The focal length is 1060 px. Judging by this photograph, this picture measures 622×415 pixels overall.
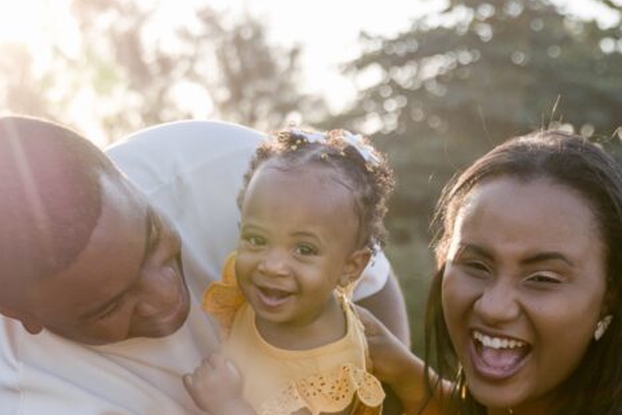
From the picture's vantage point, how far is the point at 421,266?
15.2m

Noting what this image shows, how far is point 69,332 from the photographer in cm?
235

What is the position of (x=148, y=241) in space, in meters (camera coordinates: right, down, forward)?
(-0.35, 0.07, 2.31)

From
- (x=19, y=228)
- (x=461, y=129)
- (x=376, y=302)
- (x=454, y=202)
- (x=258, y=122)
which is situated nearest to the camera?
(x=19, y=228)

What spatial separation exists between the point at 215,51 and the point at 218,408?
28.2 metres

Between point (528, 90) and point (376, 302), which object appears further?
point (528, 90)

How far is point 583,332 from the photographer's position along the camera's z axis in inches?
86.6

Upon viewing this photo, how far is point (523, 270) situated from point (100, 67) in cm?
2534

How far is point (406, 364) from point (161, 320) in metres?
0.78

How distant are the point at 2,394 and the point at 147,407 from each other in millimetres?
332

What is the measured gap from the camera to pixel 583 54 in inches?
957

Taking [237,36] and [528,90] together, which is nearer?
[528,90]

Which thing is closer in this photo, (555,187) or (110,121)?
(555,187)

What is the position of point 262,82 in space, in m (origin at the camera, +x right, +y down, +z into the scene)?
(-1.36, -3.51, 30.32)

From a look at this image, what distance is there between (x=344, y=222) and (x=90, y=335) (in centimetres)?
69

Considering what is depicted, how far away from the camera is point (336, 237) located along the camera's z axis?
2.63m

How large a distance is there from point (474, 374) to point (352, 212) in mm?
554

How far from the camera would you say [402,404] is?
2.93m

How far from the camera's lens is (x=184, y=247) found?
275 cm

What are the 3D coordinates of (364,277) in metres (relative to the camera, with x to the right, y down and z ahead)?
(0.15, 0.20, 3.02)

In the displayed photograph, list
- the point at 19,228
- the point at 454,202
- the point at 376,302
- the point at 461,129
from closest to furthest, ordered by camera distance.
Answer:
the point at 19,228 → the point at 454,202 → the point at 376,302 → the point at 461,129

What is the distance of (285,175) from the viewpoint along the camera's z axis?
2585mm

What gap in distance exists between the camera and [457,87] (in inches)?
925
